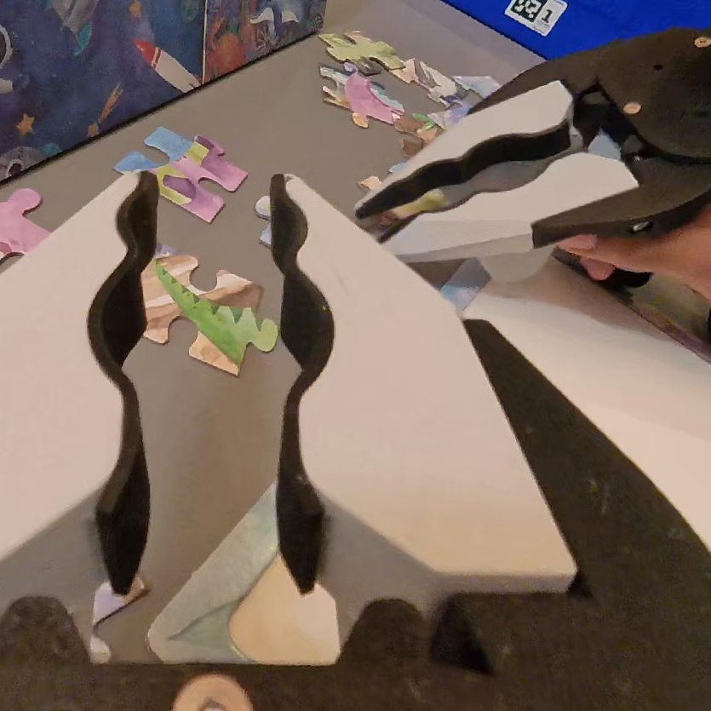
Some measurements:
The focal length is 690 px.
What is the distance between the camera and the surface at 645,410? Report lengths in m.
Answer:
About 0.328 m.
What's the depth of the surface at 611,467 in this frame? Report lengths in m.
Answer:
0.084 m from the camera.
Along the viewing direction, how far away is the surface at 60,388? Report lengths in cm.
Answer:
I'd say 8.0 cm.
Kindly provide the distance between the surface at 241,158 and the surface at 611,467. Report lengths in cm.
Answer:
About 26.2 cm.
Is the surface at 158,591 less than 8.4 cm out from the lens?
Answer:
No
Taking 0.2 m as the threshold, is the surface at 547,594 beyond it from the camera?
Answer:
No
